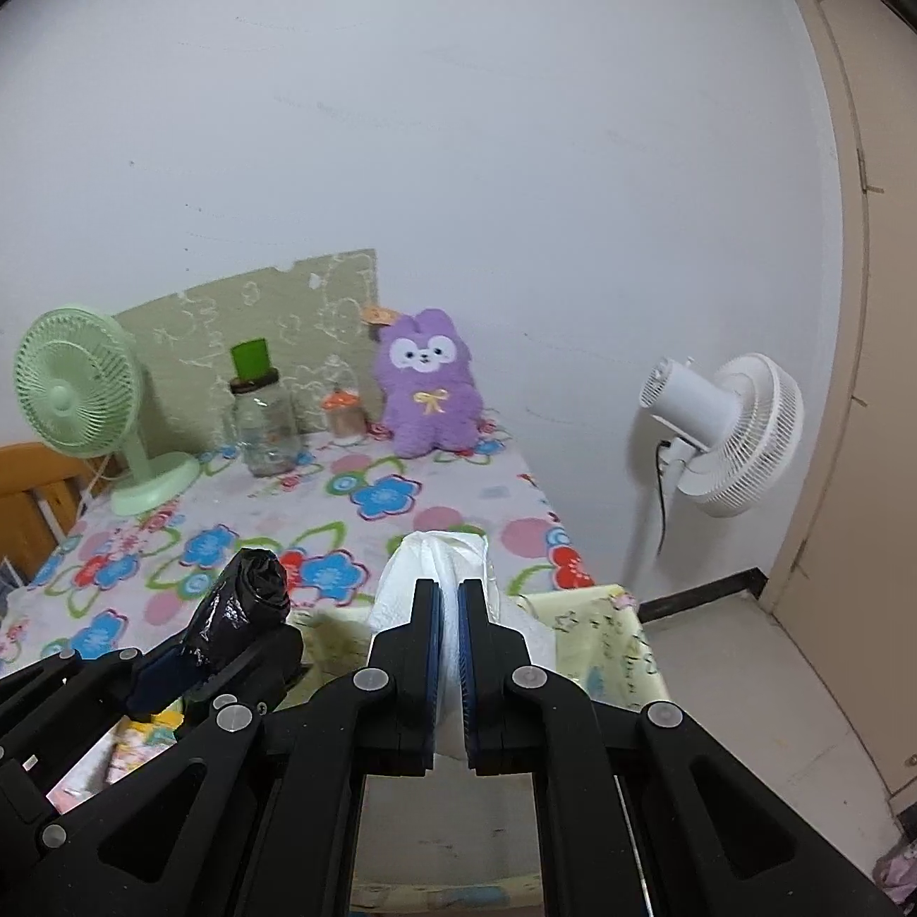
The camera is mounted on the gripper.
**Suppose the green desk fan located at [94, 380] stays put and the white floor fan located at [736, 422] gets nudged toward it. Seen from the camera, does the white floor fan located at [736, 422] slide right or left?**
left

**Which appears later when sweeping across the photo from right to left, the white floor fan located at [736, 422] or the purple plush rabbit located at [434, 405]?**
the purple plush rabbit

**If a laser pointer held at the green desk fan located at [94, 380] put its dot on the purple plush rabbit located at [434, 405], in which direction across the image was it shining, left or right?**
right

